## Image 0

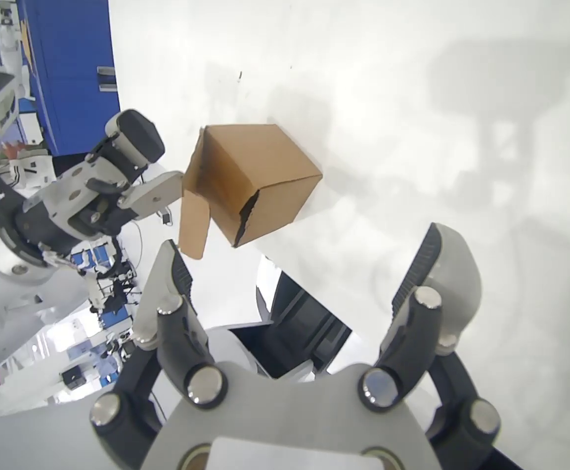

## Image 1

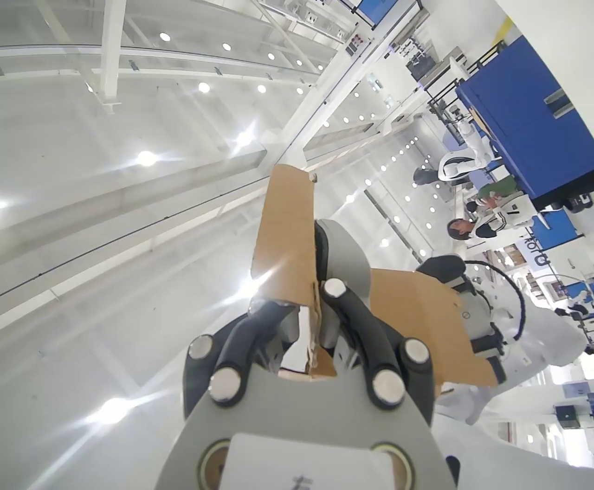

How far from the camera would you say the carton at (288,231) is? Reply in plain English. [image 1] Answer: Approximately 10.0 cm.
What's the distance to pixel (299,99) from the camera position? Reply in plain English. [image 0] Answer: 21.4 cm.
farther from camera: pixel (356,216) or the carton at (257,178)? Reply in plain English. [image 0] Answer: Pixel (356,216).
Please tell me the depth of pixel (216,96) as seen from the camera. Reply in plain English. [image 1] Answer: 498.3 cm or so.
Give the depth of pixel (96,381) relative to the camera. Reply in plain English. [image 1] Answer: Somewhere near 262.8 cm.
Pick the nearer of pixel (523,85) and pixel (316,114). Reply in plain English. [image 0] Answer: Pixel (523,85) is nearer.
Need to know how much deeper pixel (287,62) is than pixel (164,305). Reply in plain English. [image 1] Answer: Roughly 302.0 cm.
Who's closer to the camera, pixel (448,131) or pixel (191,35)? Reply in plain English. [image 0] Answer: pixel (448,131)
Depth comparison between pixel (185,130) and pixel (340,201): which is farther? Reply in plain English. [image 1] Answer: Pixel (340,201) is further.
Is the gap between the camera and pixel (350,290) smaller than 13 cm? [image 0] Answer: No
